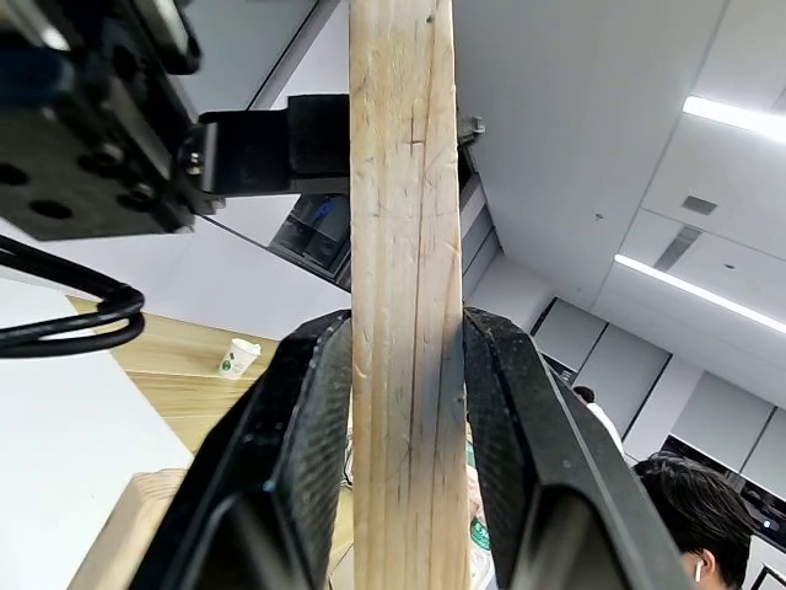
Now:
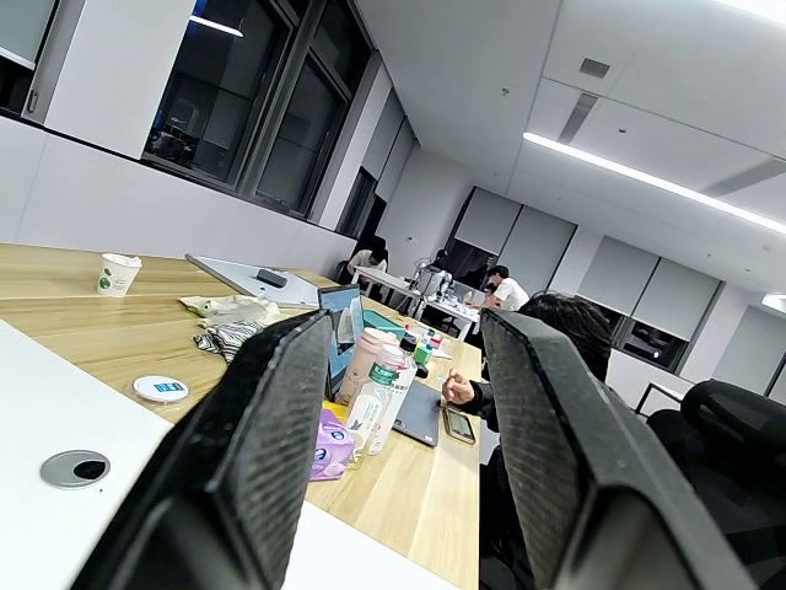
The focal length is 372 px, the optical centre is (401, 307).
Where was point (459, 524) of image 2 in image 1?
out of view
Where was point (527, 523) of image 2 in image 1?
on the gripper
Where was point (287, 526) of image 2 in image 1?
on the gripper
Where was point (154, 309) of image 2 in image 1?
hidden
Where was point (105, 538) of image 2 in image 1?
on the gripper
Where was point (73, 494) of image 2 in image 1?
out of view
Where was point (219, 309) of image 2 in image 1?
hidden
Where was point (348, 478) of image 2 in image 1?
out of view
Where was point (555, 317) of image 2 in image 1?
[676, 485]
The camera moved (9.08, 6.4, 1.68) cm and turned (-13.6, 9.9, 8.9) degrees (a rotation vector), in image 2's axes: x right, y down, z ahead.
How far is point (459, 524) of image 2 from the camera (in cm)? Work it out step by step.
Match in image 1: out of view, so can't triangulate
Estimated depth ≈ 62.1 cm
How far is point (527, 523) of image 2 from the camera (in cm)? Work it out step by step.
Match in image 1: it moves with the camera, so can't triangulate
Estimated depth ≈ 7.1 cm
